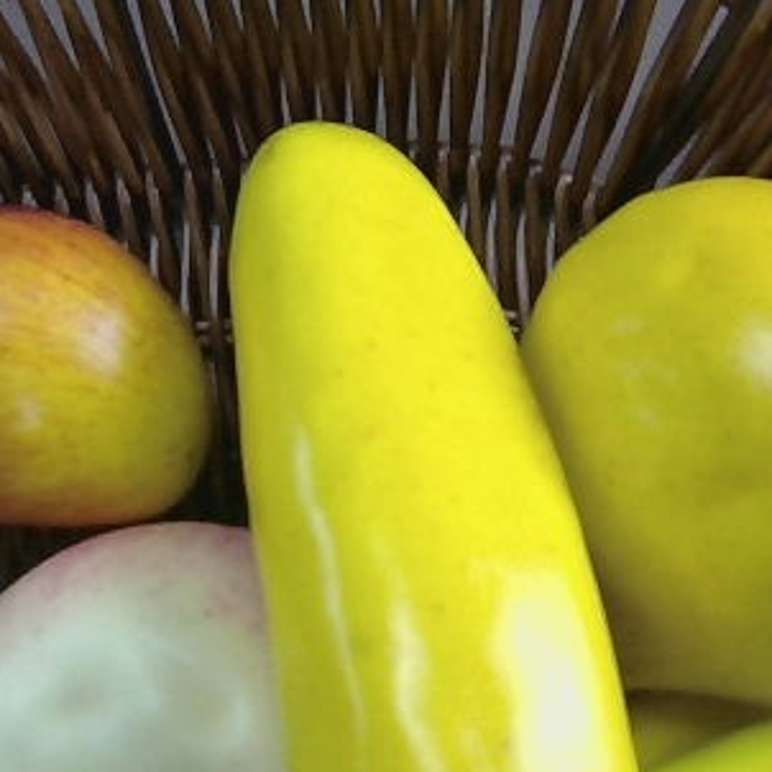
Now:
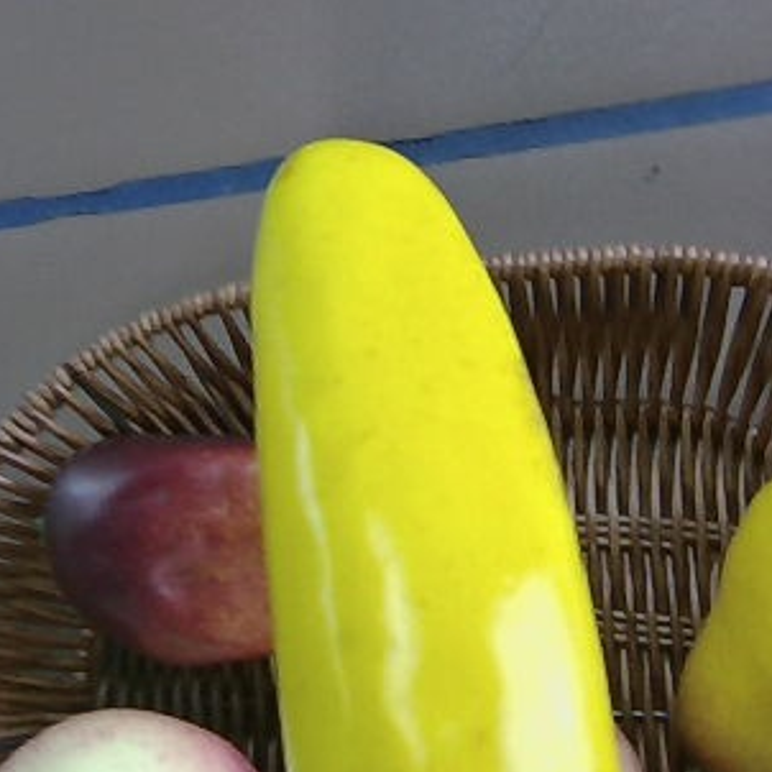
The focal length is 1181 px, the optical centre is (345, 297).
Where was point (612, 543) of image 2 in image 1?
hidden
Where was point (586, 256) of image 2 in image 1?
out of view
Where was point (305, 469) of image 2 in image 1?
moved
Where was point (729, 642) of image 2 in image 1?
hidden
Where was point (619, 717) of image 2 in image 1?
hidden
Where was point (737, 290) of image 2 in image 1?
out of view
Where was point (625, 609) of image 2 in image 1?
hidden
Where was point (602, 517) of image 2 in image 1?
hidden
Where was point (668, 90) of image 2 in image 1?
out of view
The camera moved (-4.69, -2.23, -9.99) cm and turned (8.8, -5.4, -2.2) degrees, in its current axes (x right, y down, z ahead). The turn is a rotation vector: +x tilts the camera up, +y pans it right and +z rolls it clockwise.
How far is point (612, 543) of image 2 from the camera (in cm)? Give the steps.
Same point in image 1: hidden, so can't triangulate
Estimated depth ≈ 31.6 cm
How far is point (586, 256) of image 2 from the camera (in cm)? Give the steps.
Same point in image 1: out of view, so can't triangulate
Estimated depth ≈ 29.6 cm
